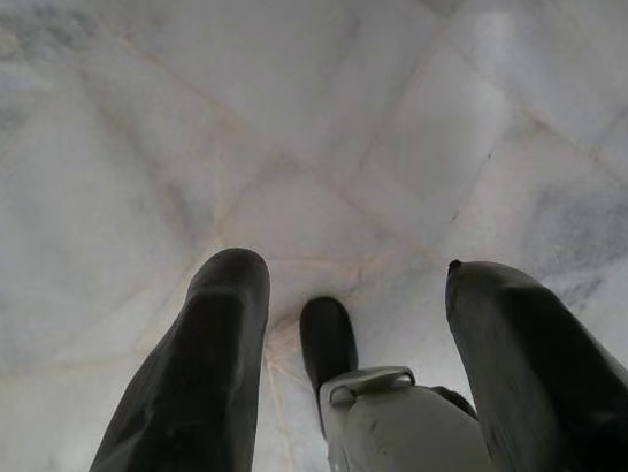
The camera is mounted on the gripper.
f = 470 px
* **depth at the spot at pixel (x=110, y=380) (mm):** 639
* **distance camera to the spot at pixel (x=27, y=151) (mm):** 649
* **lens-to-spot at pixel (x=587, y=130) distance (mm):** 667
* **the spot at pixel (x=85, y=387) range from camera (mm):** 639
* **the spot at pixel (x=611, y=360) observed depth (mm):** 70
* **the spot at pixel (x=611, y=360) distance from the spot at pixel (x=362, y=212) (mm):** 582
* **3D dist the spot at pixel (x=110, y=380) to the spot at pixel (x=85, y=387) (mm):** 36
